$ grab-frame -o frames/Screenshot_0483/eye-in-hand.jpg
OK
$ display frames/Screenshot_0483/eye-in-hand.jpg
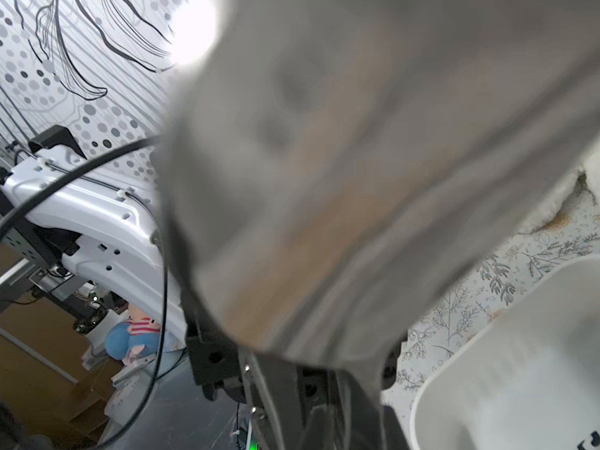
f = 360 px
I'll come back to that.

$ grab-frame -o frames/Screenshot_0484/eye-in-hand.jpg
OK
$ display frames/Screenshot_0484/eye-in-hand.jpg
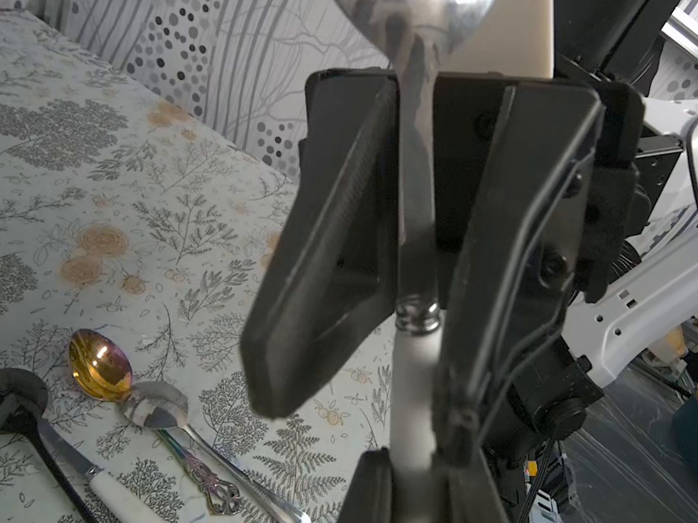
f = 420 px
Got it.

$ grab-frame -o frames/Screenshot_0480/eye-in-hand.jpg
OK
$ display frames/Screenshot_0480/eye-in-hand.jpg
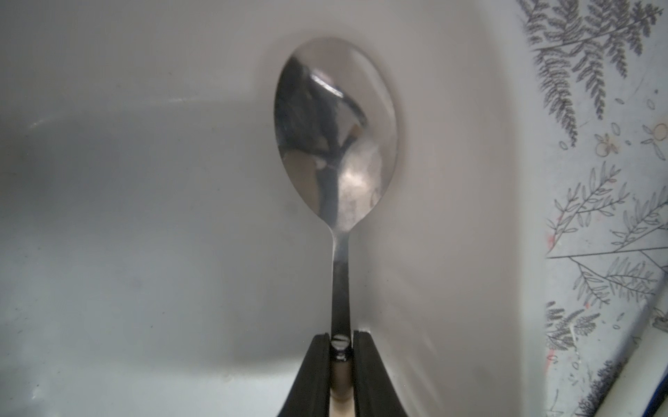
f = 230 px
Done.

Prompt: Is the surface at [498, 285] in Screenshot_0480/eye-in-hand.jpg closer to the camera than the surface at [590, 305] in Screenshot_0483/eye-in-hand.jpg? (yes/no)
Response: Yes.

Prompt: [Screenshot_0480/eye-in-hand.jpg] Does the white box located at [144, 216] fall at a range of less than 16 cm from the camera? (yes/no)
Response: Yes.

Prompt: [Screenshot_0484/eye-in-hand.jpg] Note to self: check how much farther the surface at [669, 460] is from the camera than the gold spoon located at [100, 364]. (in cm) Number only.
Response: 24

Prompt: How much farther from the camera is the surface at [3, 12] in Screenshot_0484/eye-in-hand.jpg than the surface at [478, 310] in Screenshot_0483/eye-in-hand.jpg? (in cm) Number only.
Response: 19

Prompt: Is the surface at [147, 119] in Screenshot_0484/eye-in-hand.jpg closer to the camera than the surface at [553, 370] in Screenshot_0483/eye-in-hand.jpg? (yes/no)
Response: No.

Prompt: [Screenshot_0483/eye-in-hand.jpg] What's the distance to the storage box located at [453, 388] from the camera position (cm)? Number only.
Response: 33

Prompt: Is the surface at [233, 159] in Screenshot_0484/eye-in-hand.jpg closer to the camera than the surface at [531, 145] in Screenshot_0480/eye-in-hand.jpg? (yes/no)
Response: No.

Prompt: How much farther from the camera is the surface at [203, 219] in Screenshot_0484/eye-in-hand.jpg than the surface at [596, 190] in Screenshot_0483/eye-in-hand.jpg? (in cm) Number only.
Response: 14

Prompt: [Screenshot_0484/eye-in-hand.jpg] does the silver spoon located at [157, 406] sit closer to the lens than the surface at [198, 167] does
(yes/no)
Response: Yes.

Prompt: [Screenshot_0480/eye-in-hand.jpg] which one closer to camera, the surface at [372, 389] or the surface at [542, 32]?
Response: surface at [372, 389]

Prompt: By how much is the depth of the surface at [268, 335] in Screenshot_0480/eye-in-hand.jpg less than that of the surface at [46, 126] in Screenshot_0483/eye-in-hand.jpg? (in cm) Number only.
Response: 59

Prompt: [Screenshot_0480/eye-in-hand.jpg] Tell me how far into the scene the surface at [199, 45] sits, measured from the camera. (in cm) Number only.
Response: 8

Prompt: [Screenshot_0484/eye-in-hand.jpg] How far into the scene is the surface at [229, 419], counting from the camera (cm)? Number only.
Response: 37

